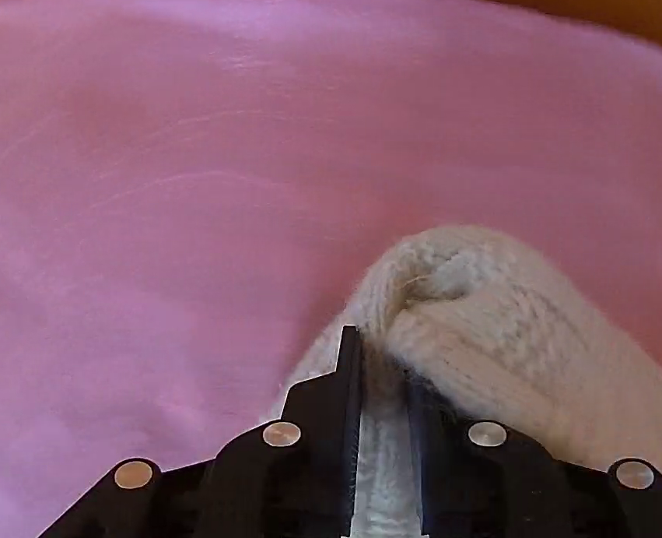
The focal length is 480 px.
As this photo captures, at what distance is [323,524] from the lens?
0.070 metres

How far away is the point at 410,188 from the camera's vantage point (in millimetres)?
189

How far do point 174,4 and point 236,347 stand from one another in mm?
216

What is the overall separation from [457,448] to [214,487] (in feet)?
0.142

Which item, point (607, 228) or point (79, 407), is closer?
point (79, 407)

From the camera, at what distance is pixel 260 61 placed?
22.3cm

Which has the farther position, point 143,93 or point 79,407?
point 143,93

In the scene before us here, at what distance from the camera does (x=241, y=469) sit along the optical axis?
0.073 m

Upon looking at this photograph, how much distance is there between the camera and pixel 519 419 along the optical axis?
0.101 m

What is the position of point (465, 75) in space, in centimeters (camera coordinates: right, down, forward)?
(6.9, -10.0, 22.7)

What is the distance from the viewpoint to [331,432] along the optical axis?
84 millimetres

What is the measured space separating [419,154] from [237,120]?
8.1 centimetres

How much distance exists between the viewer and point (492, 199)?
0.189m

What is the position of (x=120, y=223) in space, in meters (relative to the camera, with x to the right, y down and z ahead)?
(-0.082, -0.016, 0.172)

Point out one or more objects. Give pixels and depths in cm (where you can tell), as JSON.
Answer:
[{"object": "cream knitted sweater", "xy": [540, 328]}, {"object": "pink bed sheet", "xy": [151, 173], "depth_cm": 18.4}]

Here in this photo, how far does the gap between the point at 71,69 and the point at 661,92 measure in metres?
0.353

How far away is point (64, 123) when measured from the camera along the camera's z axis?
0.195 meters

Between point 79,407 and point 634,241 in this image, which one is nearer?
point 79,407
